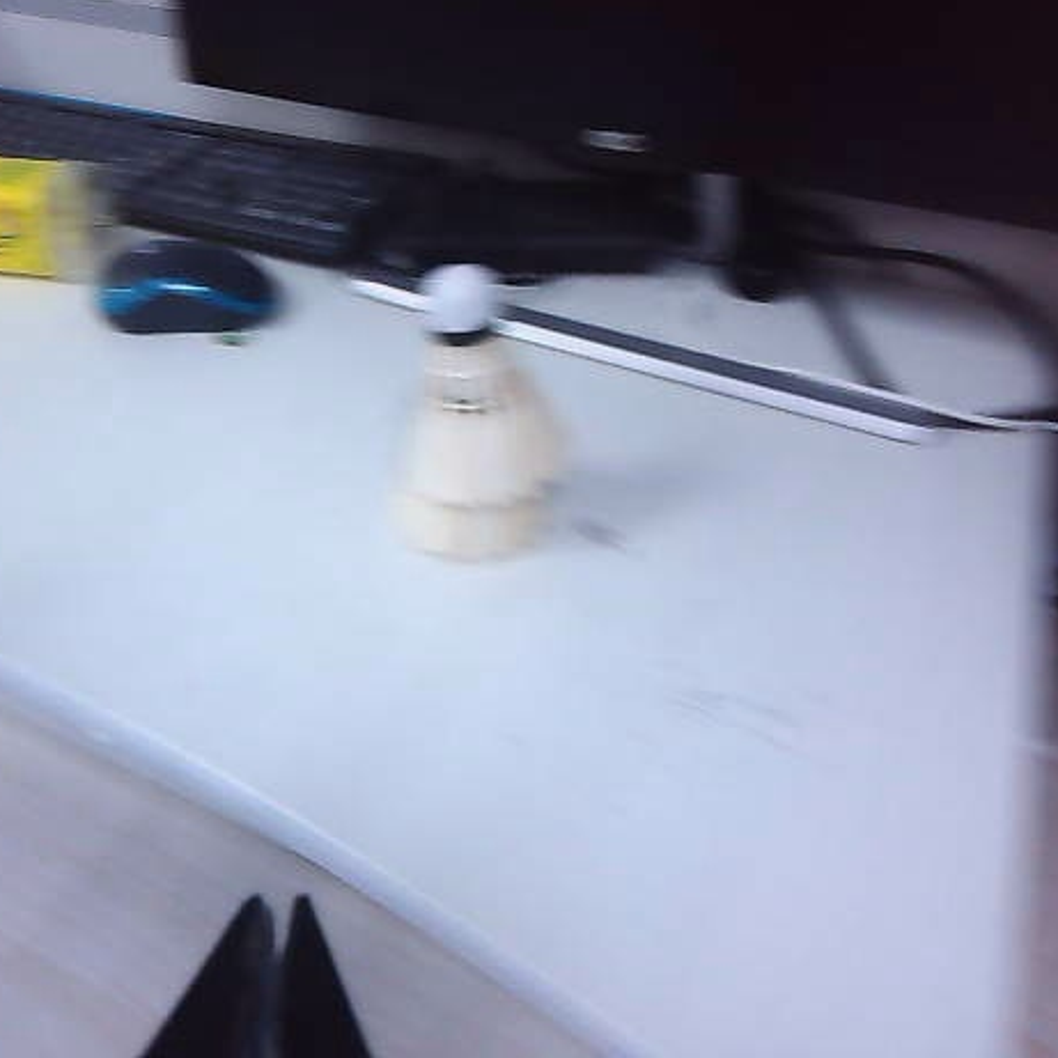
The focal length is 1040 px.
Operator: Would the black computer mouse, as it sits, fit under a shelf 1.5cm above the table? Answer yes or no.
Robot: no
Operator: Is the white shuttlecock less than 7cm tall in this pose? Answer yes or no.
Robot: no
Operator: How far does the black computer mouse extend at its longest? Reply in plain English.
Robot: I'd put the black computer mouse at 8.8cm.
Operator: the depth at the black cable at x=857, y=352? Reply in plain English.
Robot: 51.8cm, roughly.
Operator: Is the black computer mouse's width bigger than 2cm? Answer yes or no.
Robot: yes
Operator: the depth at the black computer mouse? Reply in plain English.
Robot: Approximately 53.7cm.
